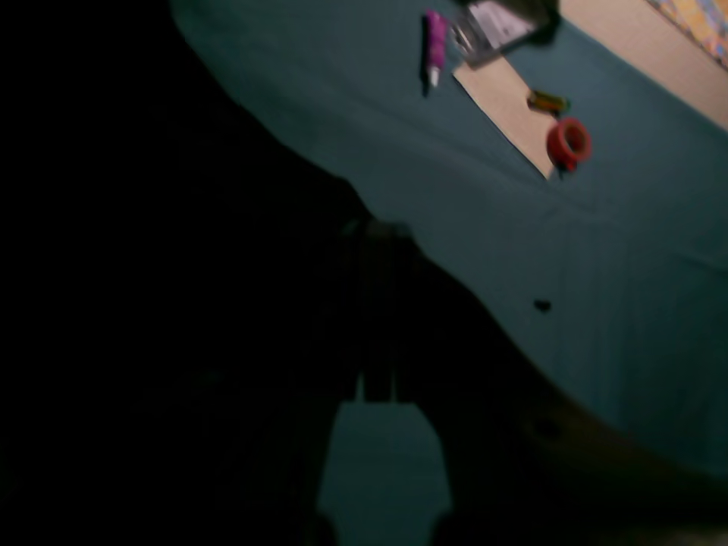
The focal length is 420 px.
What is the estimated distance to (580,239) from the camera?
40.7 cm

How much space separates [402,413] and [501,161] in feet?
0.802

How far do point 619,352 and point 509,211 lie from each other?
0.185 metres

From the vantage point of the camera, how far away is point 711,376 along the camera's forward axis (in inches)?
18.55

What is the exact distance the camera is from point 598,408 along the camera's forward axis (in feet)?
1.222

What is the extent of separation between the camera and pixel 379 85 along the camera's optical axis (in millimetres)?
337

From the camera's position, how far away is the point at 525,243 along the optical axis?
0.370 meters

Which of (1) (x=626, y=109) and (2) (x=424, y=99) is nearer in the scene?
(2) (x=424, y=99)

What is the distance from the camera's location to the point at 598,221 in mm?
427

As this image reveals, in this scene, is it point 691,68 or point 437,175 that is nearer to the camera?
point 437,175

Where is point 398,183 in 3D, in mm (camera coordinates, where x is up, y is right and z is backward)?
(70, 27, -321)

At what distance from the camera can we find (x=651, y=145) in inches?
19.88

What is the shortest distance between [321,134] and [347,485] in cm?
23.8

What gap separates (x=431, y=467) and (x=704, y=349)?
0.409 meters

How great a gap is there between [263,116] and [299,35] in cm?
7.9

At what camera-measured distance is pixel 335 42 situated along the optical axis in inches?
12.88

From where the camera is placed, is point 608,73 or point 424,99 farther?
point 608,73

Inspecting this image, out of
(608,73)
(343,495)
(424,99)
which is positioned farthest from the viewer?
(608,73)

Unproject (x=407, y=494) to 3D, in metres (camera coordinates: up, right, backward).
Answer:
(-0.147, 0.029, -0.273)

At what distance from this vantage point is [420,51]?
364mm

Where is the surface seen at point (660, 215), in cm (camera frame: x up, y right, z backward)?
(7.0, 36.0, -48.2)

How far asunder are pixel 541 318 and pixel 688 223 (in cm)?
31.5

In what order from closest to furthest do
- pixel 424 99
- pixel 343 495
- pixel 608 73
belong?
1. pixel 343 495
2. pixel 424 99
3. pixel 608 73
